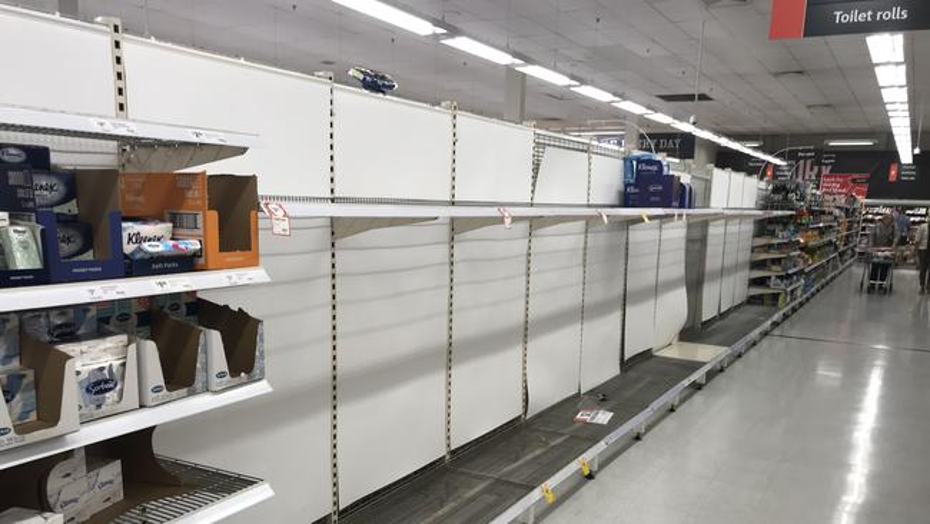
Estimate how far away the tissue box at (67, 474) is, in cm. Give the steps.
Endpoints: (85, 452), (45, 498)
True size ≈ 14.8 cm
Size in the image = √((85 − 45)² + (498 − 452)²) = 61 px
Focal length ≈ 610 px
Distance from the camera = focal length × true size / size in the image = 610 × 14.8 / 61 = 148.0 cm
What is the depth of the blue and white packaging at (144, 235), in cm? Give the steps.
Endpoints: (121, 237), (172, 235)
True size ≈ 11.8 cm
Size in the image = √((172 − 121)² + (237 − 235)²) = 51 px
Distance from the camera = focal length × true size / size in the image = 610 × 11.8 / 51 = 141.1 cm
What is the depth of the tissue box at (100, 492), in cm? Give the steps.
Endpoints: (96, 459), (88, 519)
True size ≈ 15.6 cm
Size in the image = √((96 − 88)² + (519 − 459)²) = 61 px
Distance from the camera = focal length × true size / size in the image = 610 × 15.6 / 61 = 156.0 cm
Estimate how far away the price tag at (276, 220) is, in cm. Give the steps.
Endpoints: (270, 201), (286, 235)
True size ≈ 10.0 cm
Size in the image = √((286 − 270)² + (235 − 201)²) = 38 px
Distance from the camera = focal length × true size / size in the image = 610 × 10.0 / 38 = 160.5 cm
